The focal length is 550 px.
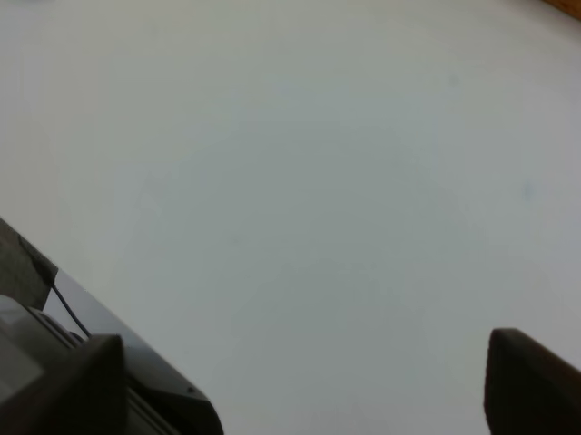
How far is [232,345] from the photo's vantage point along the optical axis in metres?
0.35

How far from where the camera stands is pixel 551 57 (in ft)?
1.41

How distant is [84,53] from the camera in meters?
0.44

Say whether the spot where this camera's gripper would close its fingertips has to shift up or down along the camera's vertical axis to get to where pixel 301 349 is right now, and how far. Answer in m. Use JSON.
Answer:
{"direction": "down", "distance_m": 0.051}

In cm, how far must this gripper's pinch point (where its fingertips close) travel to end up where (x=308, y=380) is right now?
23.6

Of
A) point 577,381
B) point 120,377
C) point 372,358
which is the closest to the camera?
point 577,381

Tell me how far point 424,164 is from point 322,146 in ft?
0.25

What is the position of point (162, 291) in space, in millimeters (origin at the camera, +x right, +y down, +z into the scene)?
(-85, 47, 369)

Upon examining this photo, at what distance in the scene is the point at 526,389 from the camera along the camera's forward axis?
101mm

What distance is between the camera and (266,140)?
16.13 inches

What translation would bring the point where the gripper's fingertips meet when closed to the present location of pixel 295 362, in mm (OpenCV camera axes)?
(0, 59, 229)

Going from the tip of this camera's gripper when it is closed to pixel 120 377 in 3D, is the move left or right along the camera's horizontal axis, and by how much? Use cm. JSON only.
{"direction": "left", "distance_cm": 4.0}

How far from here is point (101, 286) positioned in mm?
372

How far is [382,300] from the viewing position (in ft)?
1.19

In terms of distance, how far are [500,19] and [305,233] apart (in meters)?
0.24

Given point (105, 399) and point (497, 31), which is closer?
point (105, 399)

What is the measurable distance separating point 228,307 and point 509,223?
20.1 centimetres

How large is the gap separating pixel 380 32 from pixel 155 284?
264 millimetres

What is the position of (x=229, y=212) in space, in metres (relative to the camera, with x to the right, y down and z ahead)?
(-0.042, -0.007, 0.389)

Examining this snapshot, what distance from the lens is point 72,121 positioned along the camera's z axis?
42.1 centimetres

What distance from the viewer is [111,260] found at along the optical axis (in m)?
0.38

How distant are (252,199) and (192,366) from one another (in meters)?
0.12

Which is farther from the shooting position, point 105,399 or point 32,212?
point 32,212

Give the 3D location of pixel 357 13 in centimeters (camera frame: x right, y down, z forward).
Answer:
(5.6, -17.0, 45.0)

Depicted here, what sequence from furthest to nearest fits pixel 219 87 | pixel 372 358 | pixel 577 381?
1. pixel 219 87
2. pixel 372 358
3. pixel 577 381

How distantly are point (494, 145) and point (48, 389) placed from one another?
1.224 ft

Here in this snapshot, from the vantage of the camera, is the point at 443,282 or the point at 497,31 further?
the point at 497,31
